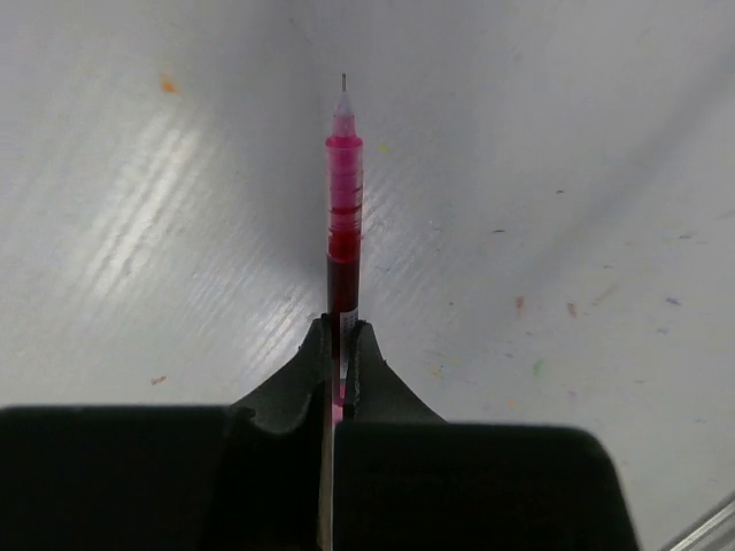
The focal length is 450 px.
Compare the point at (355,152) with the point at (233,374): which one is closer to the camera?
The point at (355,152)

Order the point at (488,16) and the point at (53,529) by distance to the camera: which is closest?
The point at (53,529)

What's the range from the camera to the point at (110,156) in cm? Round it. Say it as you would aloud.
Thirteen centimetres

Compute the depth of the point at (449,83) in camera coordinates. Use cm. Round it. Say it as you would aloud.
Fourteen centimetres

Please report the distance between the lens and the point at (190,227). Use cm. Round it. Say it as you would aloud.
Fifteen centimetres

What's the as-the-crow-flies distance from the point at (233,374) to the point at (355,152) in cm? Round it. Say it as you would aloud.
Ten centimetres

